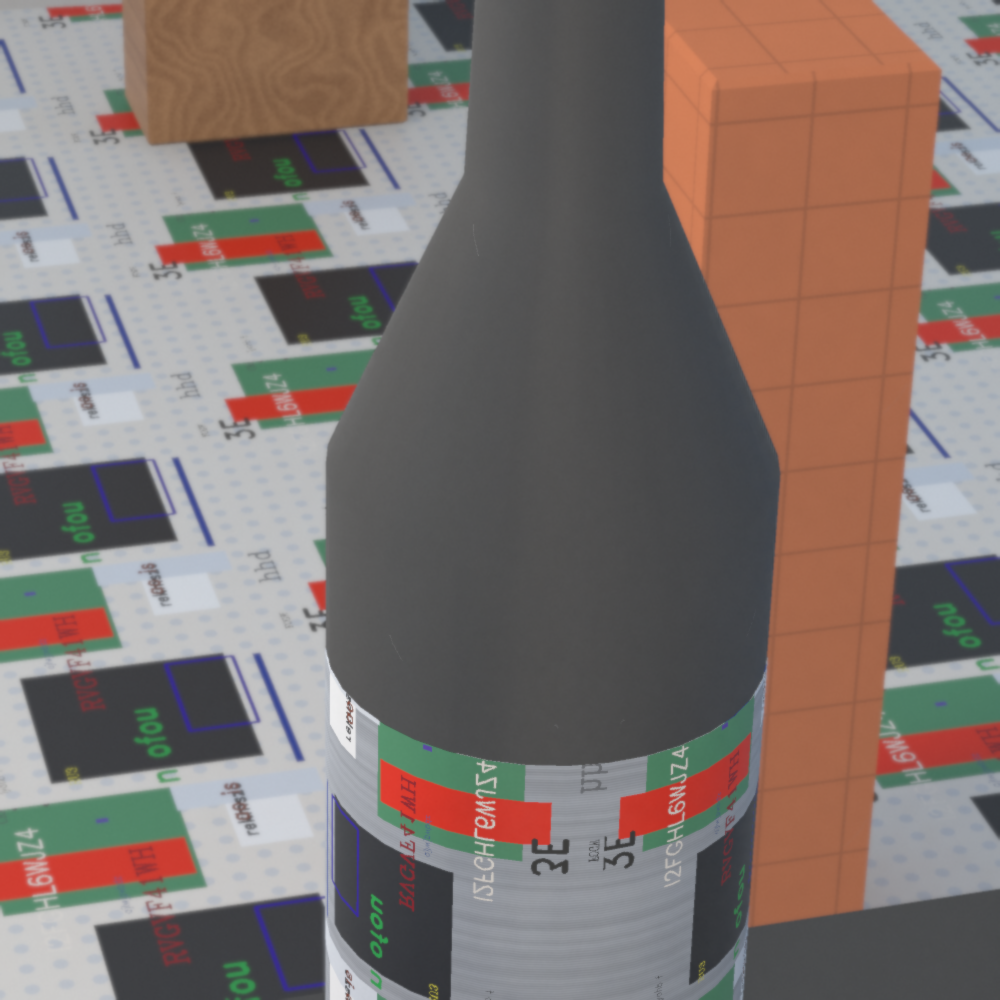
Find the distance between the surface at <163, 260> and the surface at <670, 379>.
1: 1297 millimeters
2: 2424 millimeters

2

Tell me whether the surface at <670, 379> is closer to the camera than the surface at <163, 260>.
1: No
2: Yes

2

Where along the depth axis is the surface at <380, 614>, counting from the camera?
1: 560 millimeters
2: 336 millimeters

1

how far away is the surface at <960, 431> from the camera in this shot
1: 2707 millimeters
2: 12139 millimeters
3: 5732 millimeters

1

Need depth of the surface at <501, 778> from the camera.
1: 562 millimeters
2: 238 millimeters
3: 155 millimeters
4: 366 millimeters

1

